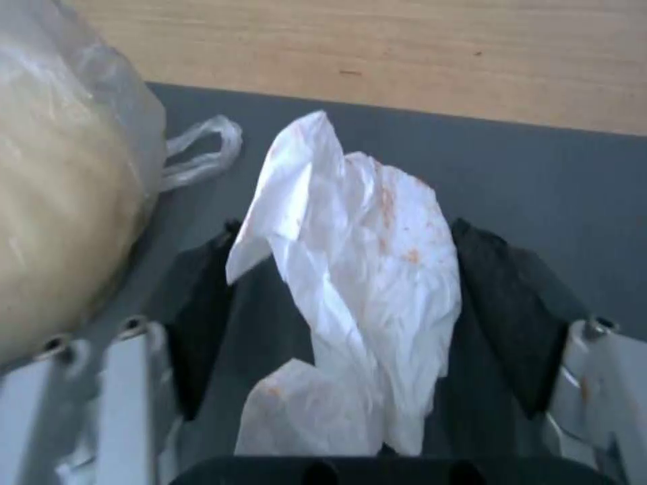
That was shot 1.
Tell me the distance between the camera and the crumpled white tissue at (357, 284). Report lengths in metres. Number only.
0.105
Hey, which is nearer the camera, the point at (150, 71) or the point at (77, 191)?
point at (77, 191)
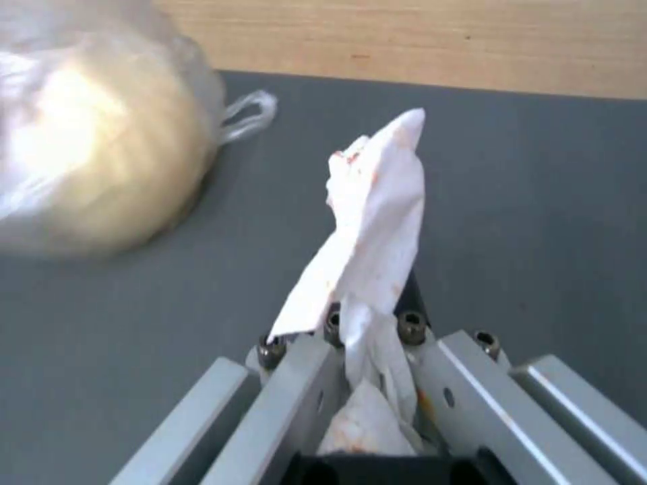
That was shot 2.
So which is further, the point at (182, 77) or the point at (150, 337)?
point at (182, 77)
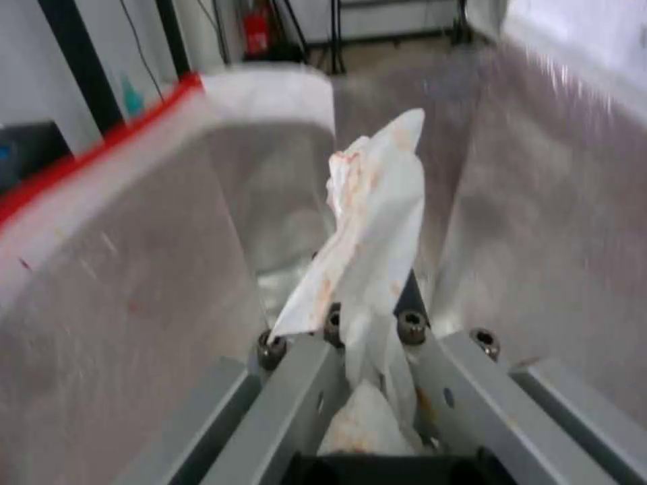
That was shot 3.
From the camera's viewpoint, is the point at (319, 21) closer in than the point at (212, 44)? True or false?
False.
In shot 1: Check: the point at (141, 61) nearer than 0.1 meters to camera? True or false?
False.
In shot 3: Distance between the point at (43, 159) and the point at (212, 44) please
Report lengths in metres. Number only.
1.216
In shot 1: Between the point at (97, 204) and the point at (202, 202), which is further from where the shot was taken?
point at (202, 202)
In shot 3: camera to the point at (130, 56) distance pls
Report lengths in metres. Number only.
0.997
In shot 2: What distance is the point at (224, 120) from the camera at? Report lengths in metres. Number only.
0.195
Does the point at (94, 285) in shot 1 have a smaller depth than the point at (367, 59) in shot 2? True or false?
True.
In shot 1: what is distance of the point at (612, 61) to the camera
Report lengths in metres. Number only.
0.185
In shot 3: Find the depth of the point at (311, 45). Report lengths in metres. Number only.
2.753
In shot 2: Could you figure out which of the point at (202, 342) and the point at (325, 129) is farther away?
point at (325, 129)
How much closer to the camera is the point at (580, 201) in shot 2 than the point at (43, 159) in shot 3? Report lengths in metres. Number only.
0.393
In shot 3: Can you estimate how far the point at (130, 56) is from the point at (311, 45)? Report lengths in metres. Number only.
2.006
